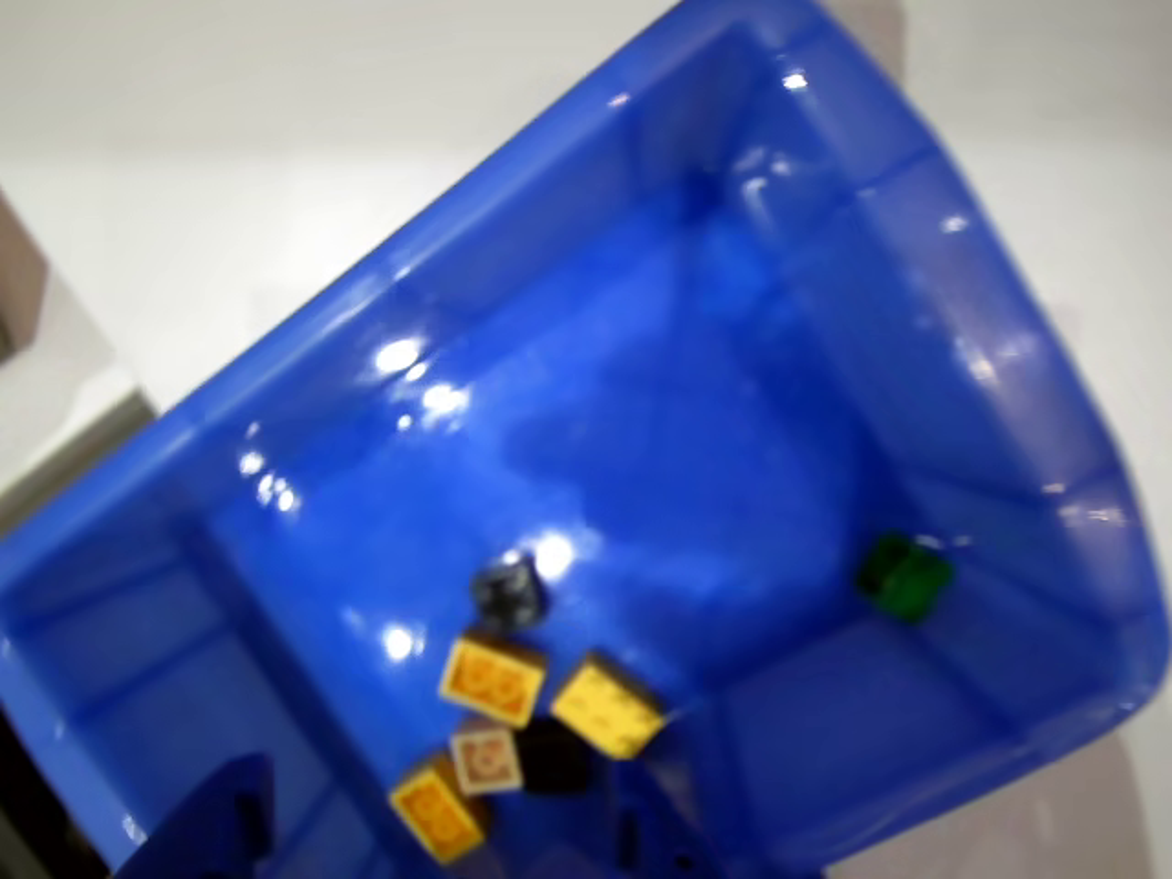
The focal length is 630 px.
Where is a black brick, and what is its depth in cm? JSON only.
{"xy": [550, 755], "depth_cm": 18.1}
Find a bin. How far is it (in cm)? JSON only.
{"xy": [953, 328], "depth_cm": 10.8}
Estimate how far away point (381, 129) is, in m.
0.187
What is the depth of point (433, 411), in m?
0.189
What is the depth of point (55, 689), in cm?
14.9
